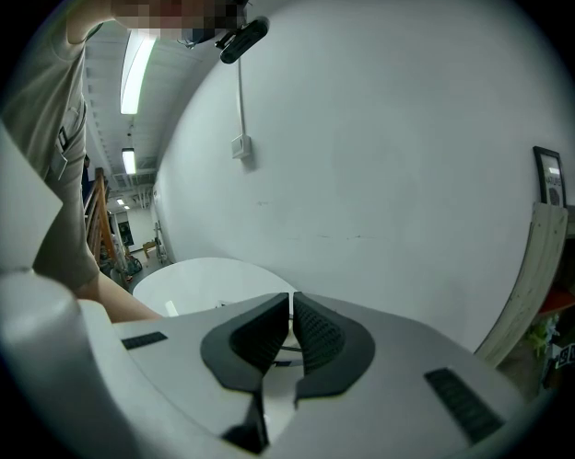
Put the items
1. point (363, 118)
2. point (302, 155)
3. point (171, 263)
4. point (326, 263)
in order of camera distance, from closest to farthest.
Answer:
point (363, 118), point (302, 155), point (326, 263), point (171, 263)

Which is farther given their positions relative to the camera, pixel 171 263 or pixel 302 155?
pixel 171 263

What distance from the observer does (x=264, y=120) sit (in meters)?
0.473

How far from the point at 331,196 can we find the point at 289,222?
184mm

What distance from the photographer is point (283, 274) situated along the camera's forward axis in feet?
1.995

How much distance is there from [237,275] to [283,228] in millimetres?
336

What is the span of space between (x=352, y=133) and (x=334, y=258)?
385 mm

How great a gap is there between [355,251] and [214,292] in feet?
1.921

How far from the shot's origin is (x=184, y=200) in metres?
1.205

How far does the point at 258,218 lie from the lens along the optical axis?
61.5cm

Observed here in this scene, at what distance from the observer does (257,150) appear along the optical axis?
0.527 metres

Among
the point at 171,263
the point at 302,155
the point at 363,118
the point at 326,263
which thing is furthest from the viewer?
the point at 171,263

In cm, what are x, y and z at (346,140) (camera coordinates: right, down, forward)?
(16.5, -25.2, 33.5)

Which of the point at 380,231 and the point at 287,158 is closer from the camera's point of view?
the point at 380,231

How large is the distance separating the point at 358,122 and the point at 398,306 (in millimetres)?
571

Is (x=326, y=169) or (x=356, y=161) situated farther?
(x=326, y=169)

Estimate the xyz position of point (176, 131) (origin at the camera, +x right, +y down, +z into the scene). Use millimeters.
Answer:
(-1249, -1088, 1124)

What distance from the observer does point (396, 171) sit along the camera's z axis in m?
0.284

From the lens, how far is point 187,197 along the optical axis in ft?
3.728

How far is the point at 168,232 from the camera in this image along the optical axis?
7.306ft

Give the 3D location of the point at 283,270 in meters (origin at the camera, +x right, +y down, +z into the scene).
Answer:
(-0.018, 0.184, 0.603)

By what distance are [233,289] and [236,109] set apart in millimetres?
856

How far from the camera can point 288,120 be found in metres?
0.415
